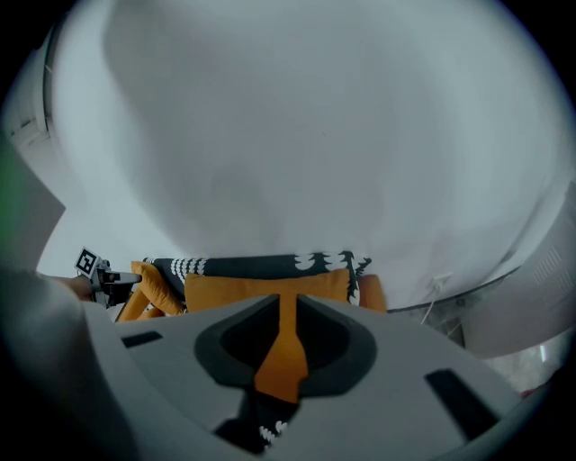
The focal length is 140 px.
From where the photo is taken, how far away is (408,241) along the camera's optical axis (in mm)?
239

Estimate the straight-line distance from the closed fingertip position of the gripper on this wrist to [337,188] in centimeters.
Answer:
17.4

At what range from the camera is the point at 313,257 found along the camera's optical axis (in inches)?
11.81

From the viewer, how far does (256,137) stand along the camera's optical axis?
17.3 centimetres

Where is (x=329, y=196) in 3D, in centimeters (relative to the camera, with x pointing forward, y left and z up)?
(21.6, -6.9, 5.3)

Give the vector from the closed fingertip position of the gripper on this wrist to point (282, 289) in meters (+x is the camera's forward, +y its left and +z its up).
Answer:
(0.153, 0.005, -0.068)

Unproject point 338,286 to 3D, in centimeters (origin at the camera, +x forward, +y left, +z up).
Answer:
(22.6, -9.1, -10.4)

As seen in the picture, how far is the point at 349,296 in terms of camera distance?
0.26 metres

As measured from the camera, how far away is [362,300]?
29.0cm

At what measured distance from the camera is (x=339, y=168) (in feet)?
0.60

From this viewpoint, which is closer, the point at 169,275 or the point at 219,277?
the point at 219,277

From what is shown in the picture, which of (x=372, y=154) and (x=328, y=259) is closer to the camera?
(x=372, y=154)

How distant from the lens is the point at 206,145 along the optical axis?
0.19 m

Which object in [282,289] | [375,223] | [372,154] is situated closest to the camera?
[372,154]

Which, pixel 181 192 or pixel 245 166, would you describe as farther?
pixel 181 192

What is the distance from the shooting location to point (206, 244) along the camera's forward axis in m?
0.40

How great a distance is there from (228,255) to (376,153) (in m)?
0.45

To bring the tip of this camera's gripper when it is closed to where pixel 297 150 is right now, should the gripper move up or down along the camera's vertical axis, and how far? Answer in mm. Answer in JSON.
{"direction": "up", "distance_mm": 164}

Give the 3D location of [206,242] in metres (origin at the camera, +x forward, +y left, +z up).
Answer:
(0.388, 0.255, -0.043)

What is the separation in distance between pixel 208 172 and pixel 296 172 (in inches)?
6.53

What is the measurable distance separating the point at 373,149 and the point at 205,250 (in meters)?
0.52

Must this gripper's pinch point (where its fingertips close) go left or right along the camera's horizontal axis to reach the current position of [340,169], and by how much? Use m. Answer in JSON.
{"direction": "right", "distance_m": 0.084}

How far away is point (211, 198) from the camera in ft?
0.87

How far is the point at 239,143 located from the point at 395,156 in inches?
9.02

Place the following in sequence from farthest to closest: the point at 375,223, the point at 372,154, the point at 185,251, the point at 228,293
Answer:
the point at 185,251
the point at 228,293
the point at 375,223
the point at 372,154

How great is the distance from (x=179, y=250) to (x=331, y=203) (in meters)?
0.61

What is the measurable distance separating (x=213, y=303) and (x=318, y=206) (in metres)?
0.35
